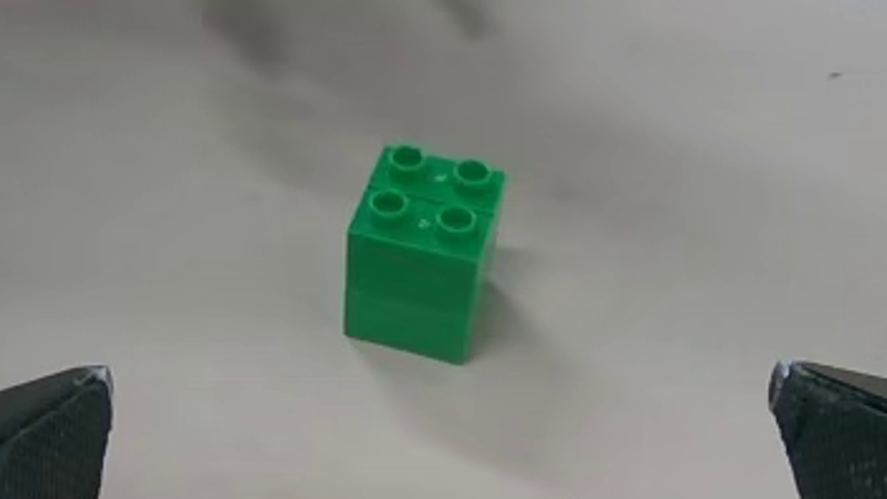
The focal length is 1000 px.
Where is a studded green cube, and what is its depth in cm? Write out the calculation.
Pixel: (422, 238)
Edge pixels: (396, 346), (440, 157)
Apparent size = √((440 − 396)² + (346 − 157)²) = 194 px
True size ≈ 4.6 cm
Depth = focal length × true size ÷ apparent size = 1000 × 4.6 ÷ 194 = 23.7 cm
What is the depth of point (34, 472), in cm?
7.8
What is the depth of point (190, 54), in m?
0.319
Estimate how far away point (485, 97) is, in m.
0.310
